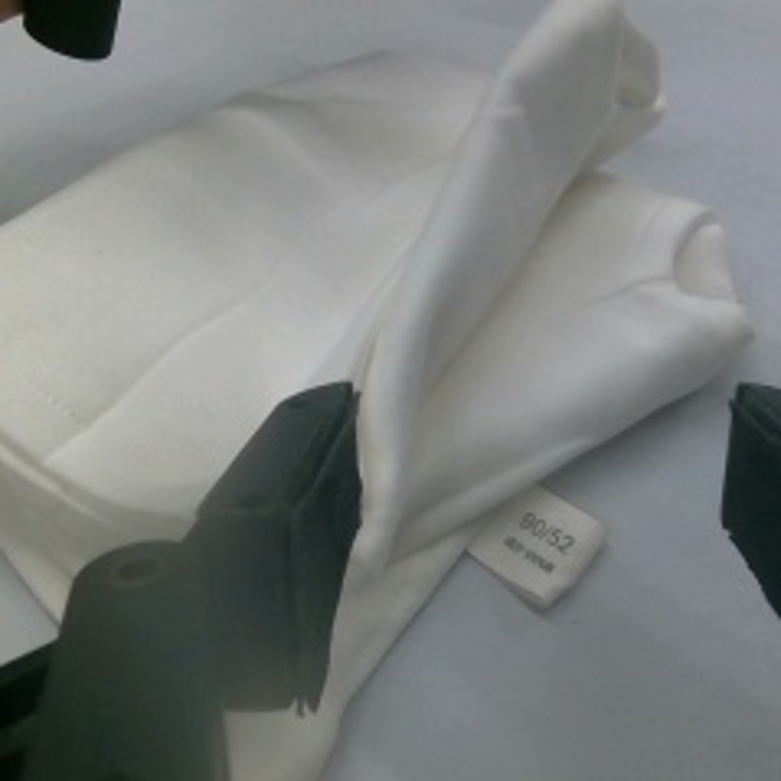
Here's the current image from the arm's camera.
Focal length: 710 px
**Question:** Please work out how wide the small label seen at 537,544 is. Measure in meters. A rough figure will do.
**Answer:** 0.02 meters.

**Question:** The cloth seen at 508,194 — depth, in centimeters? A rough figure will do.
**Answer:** 15 centimeters.

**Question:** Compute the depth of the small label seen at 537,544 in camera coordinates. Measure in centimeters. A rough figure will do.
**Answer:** 15 centimeters.

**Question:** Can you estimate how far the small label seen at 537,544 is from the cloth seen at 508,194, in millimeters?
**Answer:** 75 millimeters.

